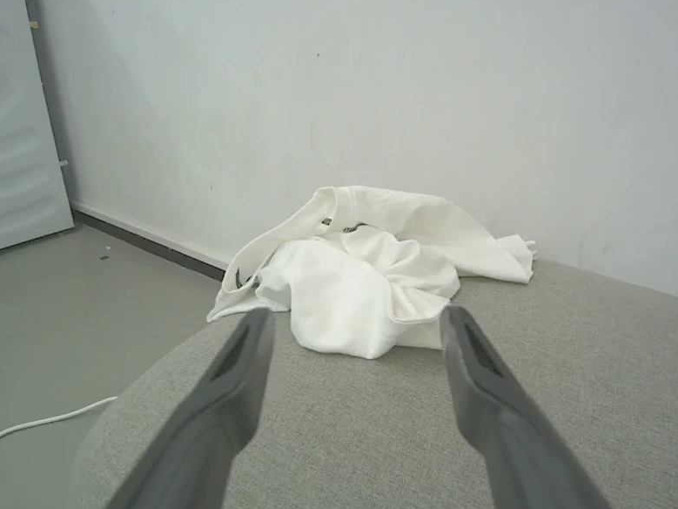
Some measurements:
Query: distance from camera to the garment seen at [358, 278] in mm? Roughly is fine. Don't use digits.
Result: Three hundred sixty-six millimetres.
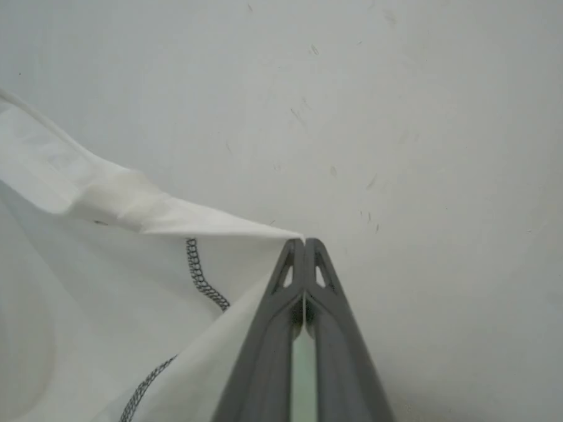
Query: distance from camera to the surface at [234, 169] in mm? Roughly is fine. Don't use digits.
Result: Five hundred sixty-one millimetres.
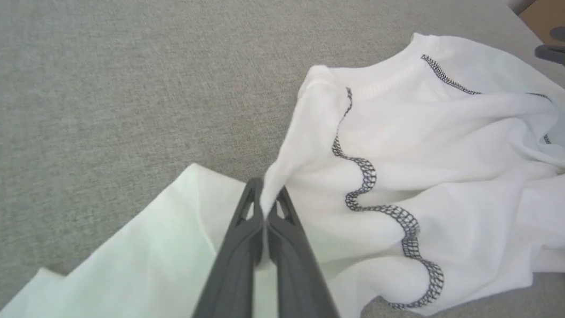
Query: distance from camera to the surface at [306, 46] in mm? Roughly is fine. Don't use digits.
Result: One hundred ninety-nine millimetres.
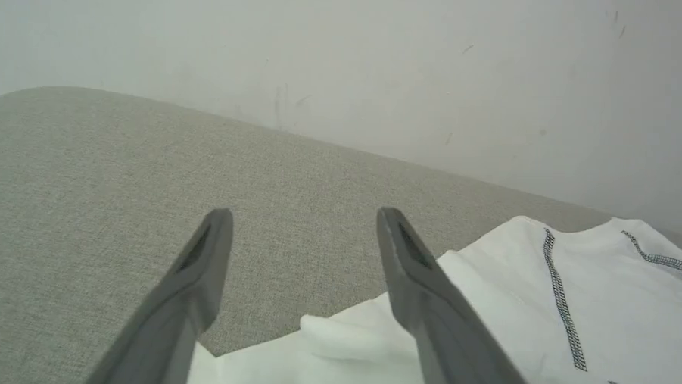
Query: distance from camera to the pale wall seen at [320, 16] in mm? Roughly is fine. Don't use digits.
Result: Four hundred seventy-four millimetres.
